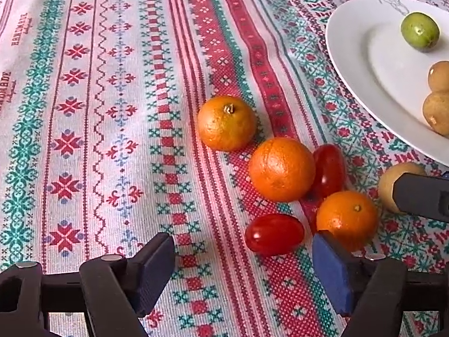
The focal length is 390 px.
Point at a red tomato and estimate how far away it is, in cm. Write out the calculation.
Position in the image: (272, 234)
Edges: (245, 239), (303, 229)
Apparent size = sqrt((303 - 245)**2 + (239 - 229)**2) = 59 px
Real size ~ 2.7 cm
Distance from the camera = focal length * real size / apparent size = 390 * 2.7 / 59 = 17.8 cm
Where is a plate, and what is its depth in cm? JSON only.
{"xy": [386, 73], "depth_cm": 26.8}
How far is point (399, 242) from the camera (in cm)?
18.7
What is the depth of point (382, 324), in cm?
6.8
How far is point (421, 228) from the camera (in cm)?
19.5
